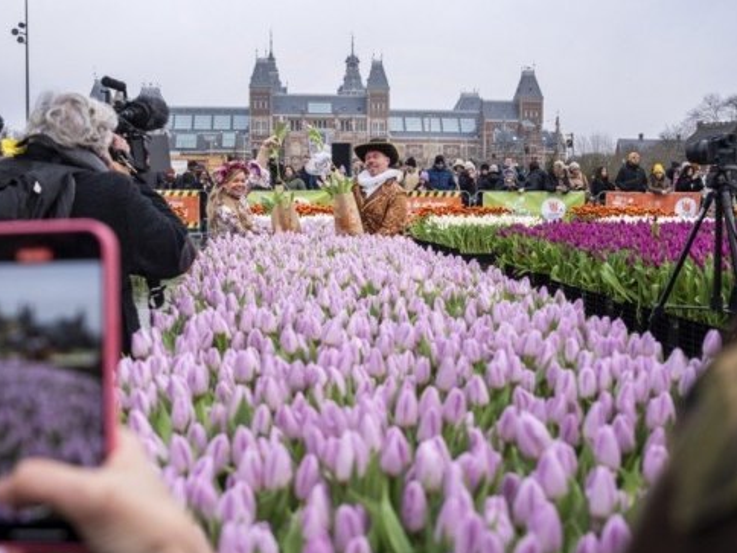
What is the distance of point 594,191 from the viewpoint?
78.6 ft

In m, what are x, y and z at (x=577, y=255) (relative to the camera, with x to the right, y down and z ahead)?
(1.57, -0.16, 7.66)

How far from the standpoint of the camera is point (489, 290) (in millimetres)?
4005

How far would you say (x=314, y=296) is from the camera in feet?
13.5

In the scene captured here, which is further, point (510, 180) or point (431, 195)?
point (510, 180)

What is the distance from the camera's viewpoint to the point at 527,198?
820 inches

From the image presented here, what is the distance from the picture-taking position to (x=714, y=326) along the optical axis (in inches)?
210

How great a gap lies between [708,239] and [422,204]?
1229cm

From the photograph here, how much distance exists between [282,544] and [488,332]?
1.67 metres

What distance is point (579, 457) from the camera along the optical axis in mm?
1819

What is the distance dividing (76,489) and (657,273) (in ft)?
19.4

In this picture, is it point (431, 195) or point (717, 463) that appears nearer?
point (717, 463)

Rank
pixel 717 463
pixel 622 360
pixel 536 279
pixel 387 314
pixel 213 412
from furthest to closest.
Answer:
pixel 536 279 > pixel 387 314 > pixel 622 360 > pixel 213 412 > pixel 717 463

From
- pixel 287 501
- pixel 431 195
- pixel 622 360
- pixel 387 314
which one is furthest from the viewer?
pixel 431 195

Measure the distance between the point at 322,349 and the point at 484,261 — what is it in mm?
7568

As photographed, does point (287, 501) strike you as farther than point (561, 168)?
No

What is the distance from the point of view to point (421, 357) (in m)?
2.52

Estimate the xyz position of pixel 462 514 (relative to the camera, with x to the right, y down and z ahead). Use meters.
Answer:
(0.12, 0.31, 1.33)

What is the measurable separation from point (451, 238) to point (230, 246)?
14.2 ft

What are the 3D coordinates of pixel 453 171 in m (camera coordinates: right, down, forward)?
(2.00, -2.49, 24.19)

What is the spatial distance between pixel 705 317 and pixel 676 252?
67.9 inches

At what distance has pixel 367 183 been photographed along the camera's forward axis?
34.6ft

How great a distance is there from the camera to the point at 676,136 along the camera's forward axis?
65.6m
